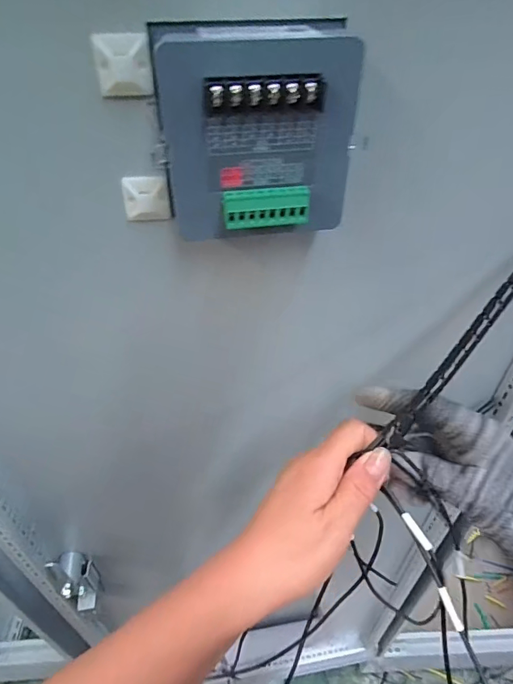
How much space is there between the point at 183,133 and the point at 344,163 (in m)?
0.082

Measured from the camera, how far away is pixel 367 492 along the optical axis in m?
0.268

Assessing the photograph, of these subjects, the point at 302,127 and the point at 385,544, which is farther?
the point at 385,544

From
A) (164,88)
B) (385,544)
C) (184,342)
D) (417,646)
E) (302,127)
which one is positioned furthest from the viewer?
(417,646)

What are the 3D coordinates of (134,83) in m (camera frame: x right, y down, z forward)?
(-0.058, -0.123, 0.209)

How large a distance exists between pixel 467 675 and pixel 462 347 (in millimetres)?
1243

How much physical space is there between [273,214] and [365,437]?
0.160m

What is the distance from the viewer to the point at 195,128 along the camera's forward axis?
7.87 inches

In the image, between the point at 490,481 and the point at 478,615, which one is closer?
the point at 490,481

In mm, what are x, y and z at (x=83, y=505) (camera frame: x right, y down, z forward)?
(-193, 183, 489)

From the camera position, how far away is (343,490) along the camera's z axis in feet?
0.883

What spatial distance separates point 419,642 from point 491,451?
114.9 cm

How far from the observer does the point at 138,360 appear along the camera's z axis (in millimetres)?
488

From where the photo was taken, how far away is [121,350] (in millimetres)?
475

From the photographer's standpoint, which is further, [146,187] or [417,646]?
[417,646]

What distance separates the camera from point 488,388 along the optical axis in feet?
1.395

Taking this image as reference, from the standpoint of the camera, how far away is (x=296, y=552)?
25.5 centimetres

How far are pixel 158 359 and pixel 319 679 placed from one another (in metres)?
1.097

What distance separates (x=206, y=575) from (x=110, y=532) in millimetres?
291

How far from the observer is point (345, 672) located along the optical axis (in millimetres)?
1131

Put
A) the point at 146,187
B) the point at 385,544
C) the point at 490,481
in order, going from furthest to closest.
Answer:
the point at 385,544, the point at 490,481, the point at 146,187

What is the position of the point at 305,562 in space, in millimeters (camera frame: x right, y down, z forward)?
(28, 127, 253)

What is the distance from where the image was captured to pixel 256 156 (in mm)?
213
